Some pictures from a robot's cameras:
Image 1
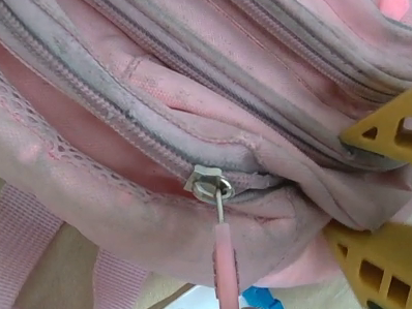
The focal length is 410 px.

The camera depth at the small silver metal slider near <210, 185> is 0.11 m.
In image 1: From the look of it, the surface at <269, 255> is 0.13 m from the camera.
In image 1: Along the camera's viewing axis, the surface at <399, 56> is 0.17 m out.
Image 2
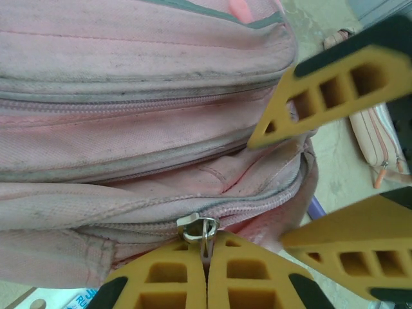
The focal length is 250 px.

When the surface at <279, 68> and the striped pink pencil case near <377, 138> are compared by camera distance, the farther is the striped pink pencil case near <377, 138>.
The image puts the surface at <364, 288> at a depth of 0.10 m.
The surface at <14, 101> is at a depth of 0.09 m.
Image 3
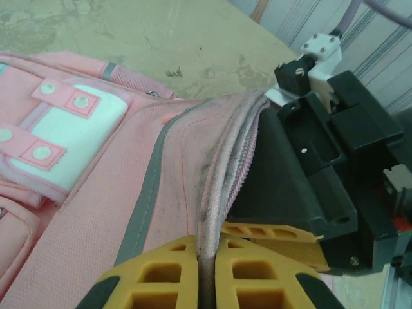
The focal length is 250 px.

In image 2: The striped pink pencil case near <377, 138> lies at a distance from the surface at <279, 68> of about 0.27 m.
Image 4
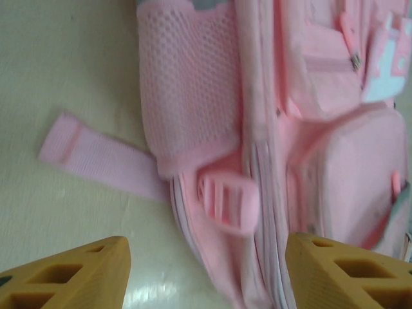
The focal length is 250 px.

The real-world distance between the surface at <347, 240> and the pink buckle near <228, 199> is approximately 0.12 m.
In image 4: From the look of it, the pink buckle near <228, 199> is 0.13 m from the camera.
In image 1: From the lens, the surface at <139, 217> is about 0.12 m away.
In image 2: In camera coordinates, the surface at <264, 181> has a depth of 0.11 m.
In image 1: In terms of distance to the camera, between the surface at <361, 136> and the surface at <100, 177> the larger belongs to the surface at <361, 136>.
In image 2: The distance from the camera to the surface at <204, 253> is 0.07 m.
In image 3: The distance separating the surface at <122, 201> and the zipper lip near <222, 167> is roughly 0.13 m.
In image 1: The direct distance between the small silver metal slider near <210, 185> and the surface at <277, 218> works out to 0.03 m.
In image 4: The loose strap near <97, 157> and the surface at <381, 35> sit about 0.26 m from each other.
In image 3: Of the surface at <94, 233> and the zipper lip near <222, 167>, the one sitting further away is the surface at <94, 233>.
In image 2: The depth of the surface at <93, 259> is 0.09 m.
